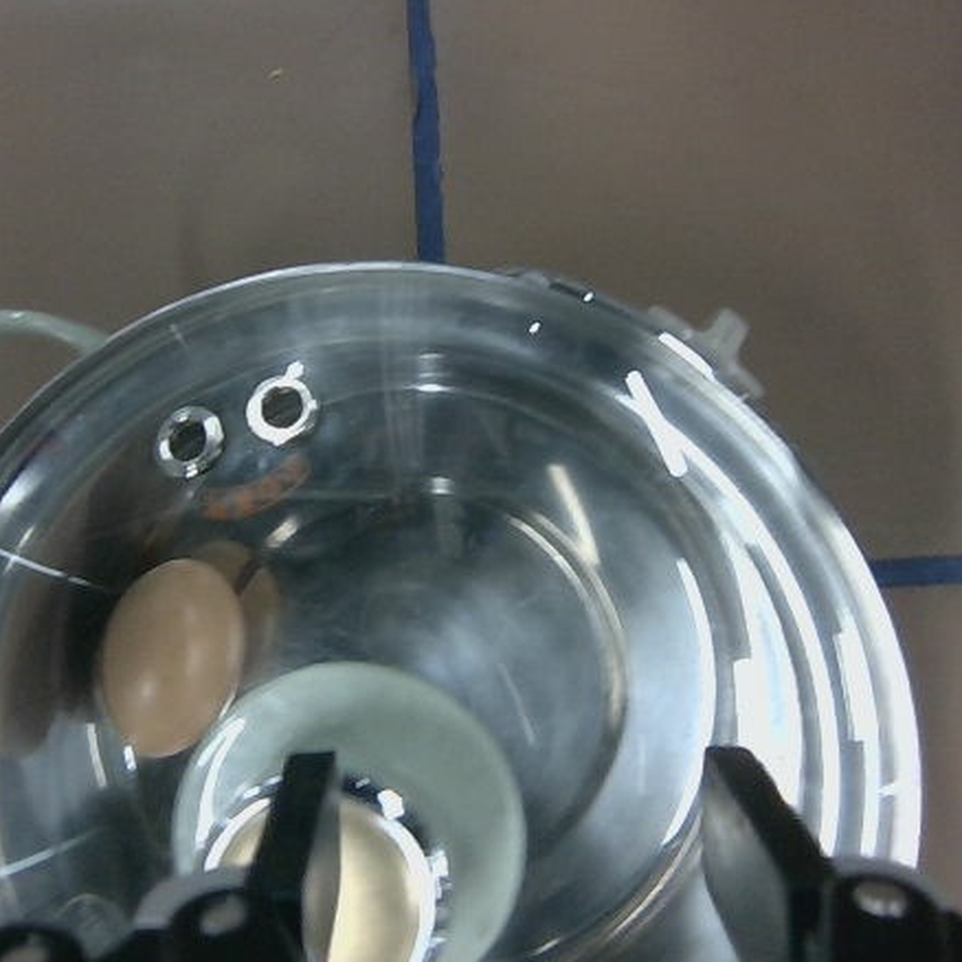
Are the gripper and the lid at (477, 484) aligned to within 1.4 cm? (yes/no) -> no
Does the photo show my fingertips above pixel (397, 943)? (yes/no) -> Yes.
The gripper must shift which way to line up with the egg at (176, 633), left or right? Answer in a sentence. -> Compared with the jaws, the egg at (176, 633) is off to the left.
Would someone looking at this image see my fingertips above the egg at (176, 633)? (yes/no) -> No.
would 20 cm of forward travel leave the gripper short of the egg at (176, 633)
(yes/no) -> no
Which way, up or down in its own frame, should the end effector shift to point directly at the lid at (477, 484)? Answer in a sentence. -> In the gripper's frame, pointing straight at the lid at (477, 484) requires the gripper to move up.
